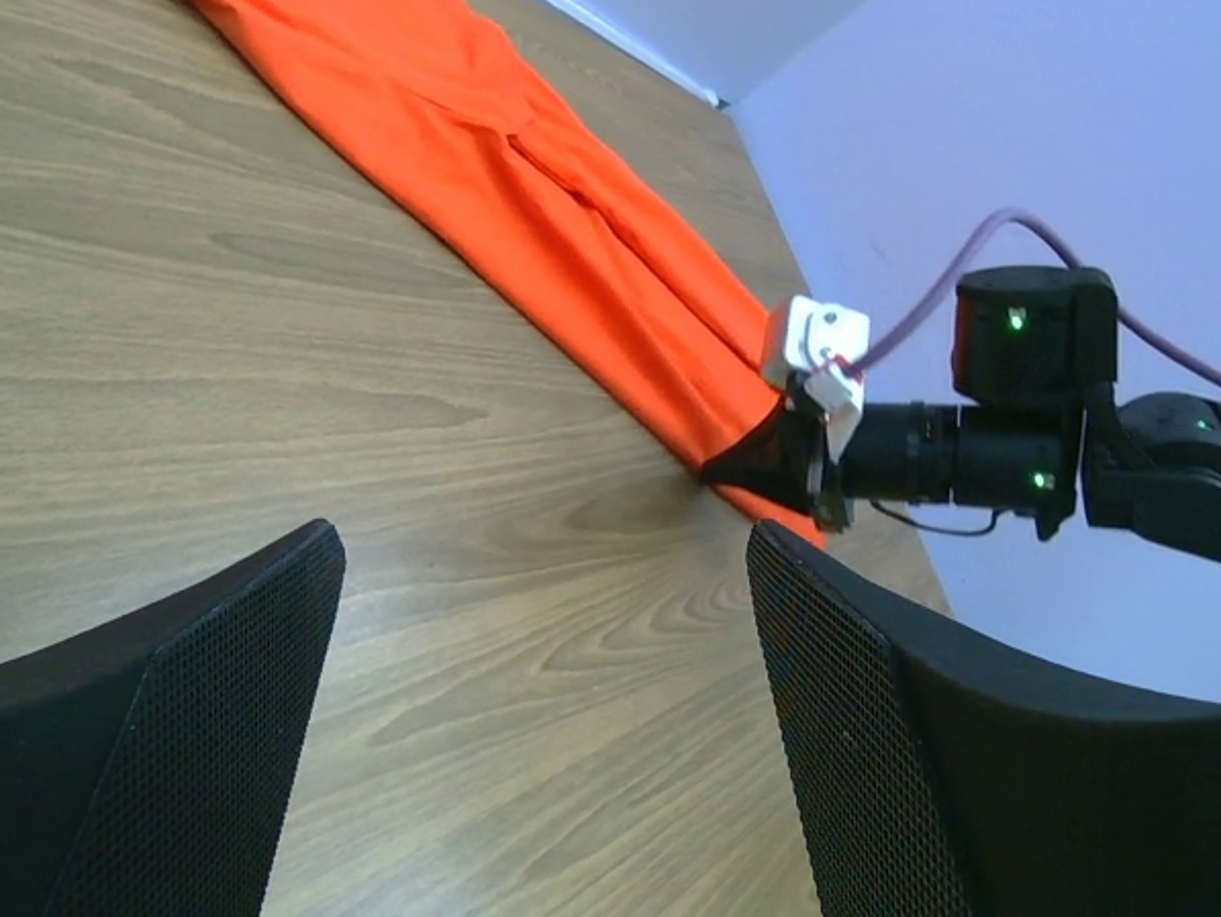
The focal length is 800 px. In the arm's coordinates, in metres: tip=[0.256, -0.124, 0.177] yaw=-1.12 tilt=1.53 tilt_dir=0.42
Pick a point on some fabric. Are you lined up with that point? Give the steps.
Fabric: pixel (356, 27)
Spot straight below the gripper: (177, 724)
Error right in the image ≈ -0.020 m (measured parallel to the ground, though from here the point appears right of the landing spot)
Error up in the image ≈ 0.379 m
Image right, in the arm's axes = (cos(yaw), sin(yaw)) = (cos(-1.12), sin(-1.12)) = (0.436, -0.900)
Image up, in the arm's axes = (-sin(yaw), cos(yaw)) = (0.900, 0.436)
Move = error right × image right + error up × image up = -0.020 × (0.436, -0.900) + 0.379 × (0.900, 0.436) = (0.332, 0.183) m
Target = tip + move = (0.256, -0.124) + (0.332, 0.183) = (0.588, 0.059) m
Length of the move = √(0.332² + 0.183²) = 0.379 m
Lined up (within 0.02 m)? 0.379 ≥ 0.02, so no
